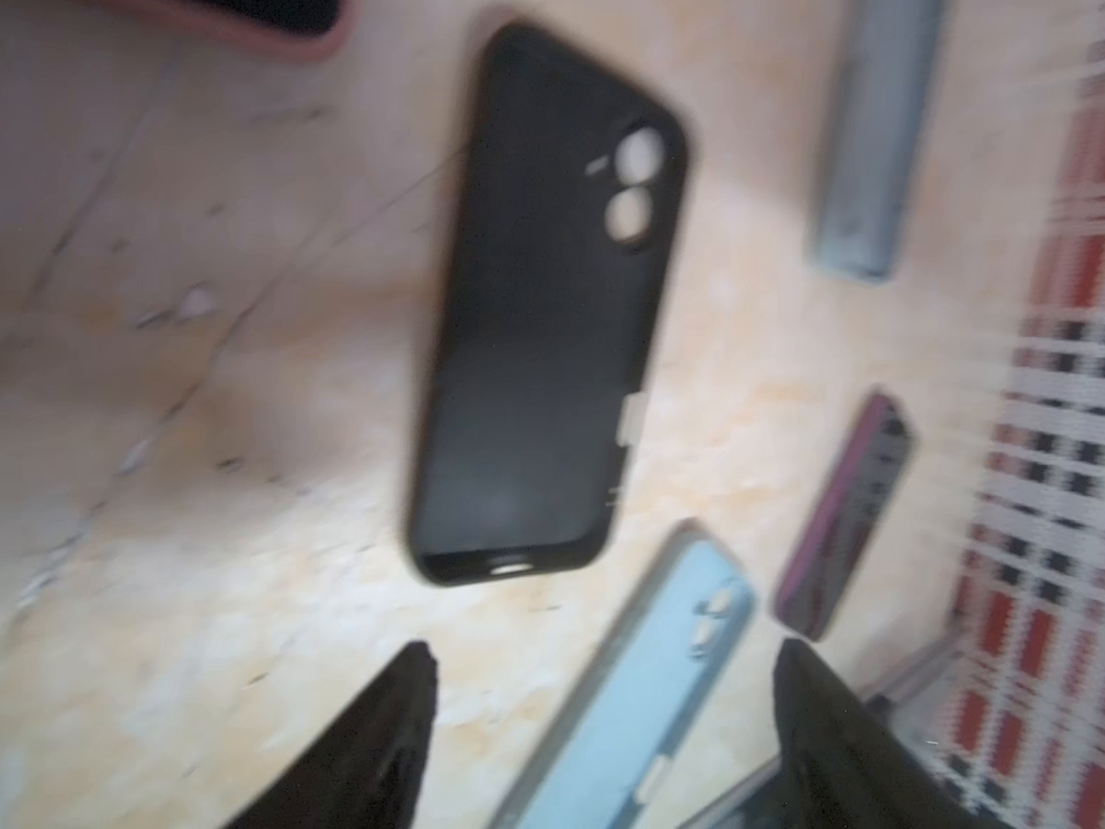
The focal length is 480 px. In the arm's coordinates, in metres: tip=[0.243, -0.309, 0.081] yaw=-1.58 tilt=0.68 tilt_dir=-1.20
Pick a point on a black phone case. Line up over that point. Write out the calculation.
Black phone case: at (553, 293)
Spot straight below the gripper: (463, 529)
Offset right in the image ≈ 0.033 m
Offset up in the image ≈ 0.065 m
Image right, in the arm's axes = (cos(yaw), sin(yaw)) = (cos(-1.58), sin(-1.58)) = (-0.009, -1.000)
Image up, in the arm's axes = (-sin(yaw), cos(yaw)) = (1.000, -0.009)
Move = offset right × image right + offset up × image up = 0.033 × (-0.009, -1.000) + 0.065 × (1.000, -0.009) = (0.065, -0.034) m
Target = tip + move = (0.243, -0.309) + (0.065, -0.034) = (0.308, -0.343) m
Length of the move = √(0.065² + (-0.034)²) = 0.073 m
Lined up before the move (within 0.02 m)? 0.073 ≥ 0.02, so no
